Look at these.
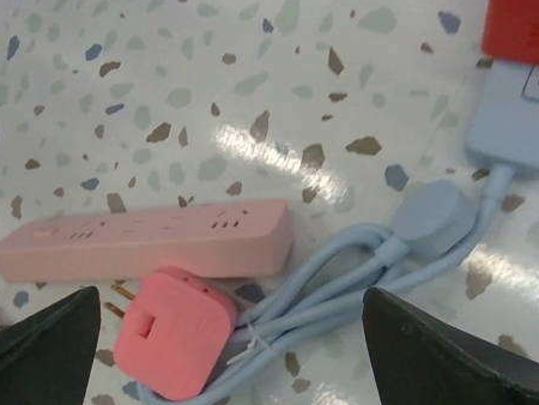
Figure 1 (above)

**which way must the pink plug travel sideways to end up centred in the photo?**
right

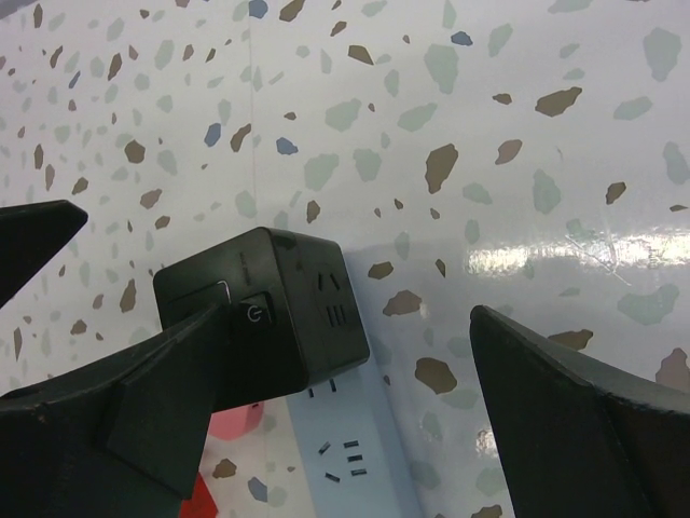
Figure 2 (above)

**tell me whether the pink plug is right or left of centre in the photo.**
left

